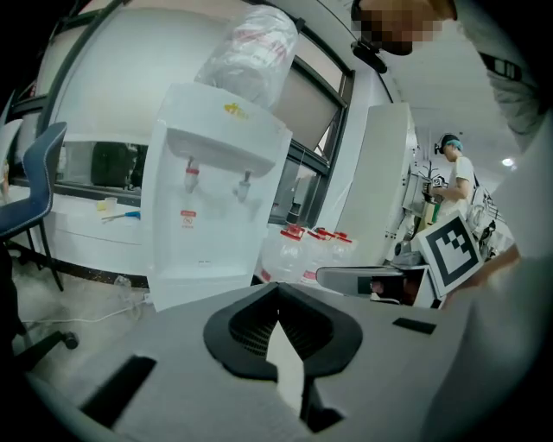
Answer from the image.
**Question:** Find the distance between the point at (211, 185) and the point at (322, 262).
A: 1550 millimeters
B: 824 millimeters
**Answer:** B

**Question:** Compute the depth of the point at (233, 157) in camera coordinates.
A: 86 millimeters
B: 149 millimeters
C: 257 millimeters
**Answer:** C

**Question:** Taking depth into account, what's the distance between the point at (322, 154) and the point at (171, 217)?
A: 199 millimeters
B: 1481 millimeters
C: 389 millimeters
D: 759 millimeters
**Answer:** B

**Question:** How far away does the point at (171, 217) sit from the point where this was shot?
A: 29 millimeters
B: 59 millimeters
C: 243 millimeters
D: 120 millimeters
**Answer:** C

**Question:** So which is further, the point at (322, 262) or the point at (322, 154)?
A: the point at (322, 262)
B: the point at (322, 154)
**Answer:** B

